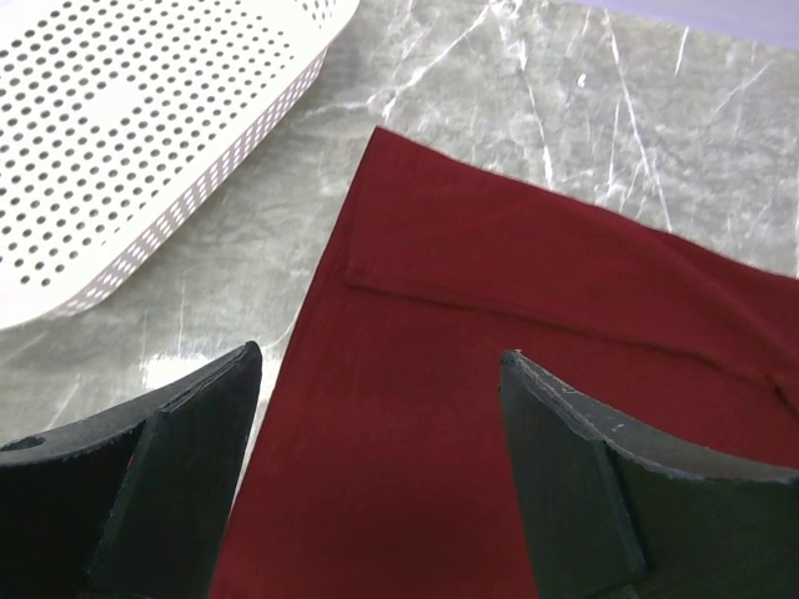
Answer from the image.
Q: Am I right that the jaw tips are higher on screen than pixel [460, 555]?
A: yes
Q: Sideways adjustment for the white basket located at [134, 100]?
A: 19.1cm to the left
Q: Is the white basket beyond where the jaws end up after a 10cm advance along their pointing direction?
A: yes
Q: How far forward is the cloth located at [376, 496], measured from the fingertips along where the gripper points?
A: about 2.5cm
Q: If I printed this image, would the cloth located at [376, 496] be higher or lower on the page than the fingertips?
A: lower
